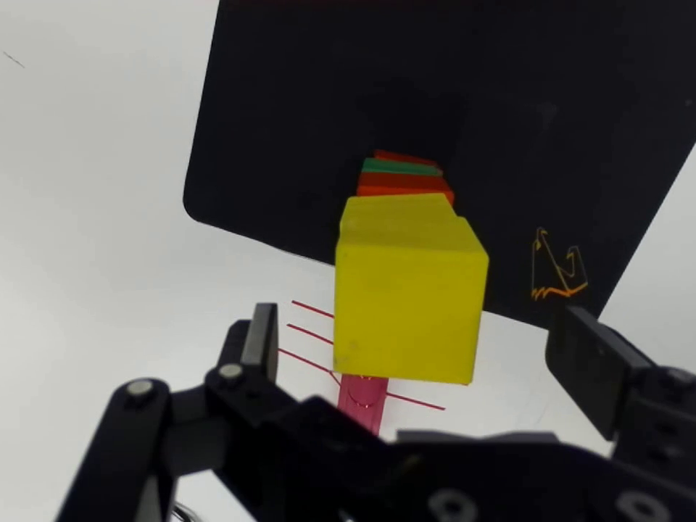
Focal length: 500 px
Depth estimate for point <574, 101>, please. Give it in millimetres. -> It's 382mm away.
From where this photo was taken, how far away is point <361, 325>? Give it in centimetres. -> Approximately 17.4cm.
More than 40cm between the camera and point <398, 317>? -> no
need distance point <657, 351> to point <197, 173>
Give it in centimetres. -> Looks like 42.4cm.
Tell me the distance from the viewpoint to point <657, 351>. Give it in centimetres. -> Depth: 44.6cm.
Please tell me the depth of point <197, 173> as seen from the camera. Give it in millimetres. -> Depth: 419mm.
